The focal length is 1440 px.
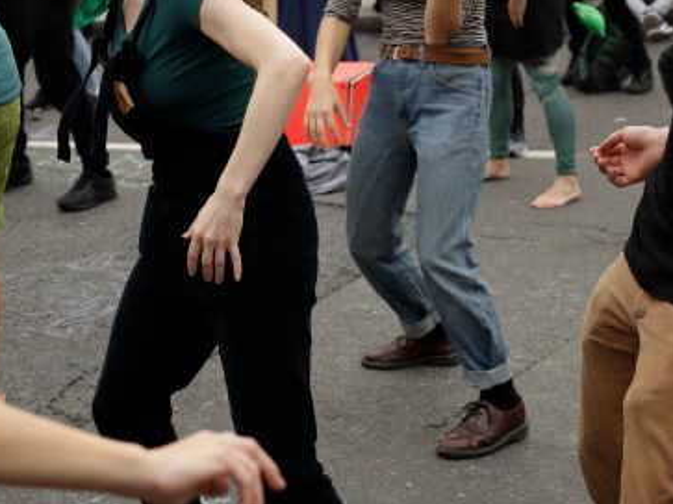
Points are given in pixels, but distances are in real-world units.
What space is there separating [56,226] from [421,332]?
94.6 inches

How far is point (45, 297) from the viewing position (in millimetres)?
5750

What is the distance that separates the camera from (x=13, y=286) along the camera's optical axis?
232 inches

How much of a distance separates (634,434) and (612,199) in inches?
170

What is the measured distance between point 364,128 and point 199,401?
1051mm

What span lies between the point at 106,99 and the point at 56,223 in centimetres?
372

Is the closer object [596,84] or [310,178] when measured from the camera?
[310,178]

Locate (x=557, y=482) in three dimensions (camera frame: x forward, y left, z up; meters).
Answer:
(4.16, -0.62, -0.65)

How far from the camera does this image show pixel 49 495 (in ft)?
13.7

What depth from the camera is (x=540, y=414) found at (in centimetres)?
462

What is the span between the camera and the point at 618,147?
304 centimetres

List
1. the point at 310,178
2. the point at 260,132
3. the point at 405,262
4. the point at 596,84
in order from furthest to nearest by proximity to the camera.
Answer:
the point at 596,84 → the point at 310,178 → the point at 405,262 → the point at 260,132

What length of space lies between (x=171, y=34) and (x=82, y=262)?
10.8ft

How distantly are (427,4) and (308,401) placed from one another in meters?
1.73

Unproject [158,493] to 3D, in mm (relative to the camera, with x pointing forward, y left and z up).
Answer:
(1651, 204, -277)

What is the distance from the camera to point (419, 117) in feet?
14.5

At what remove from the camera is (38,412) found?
4632 millimetres

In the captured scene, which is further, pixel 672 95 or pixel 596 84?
pixel 596 84

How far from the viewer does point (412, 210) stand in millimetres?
6771

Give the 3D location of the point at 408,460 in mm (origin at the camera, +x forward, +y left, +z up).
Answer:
(4312, -210, -614)

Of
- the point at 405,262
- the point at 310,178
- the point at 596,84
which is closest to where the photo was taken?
the point at 405,262

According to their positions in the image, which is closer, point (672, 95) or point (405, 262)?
point (672, 95)

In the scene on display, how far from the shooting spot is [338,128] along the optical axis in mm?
4308
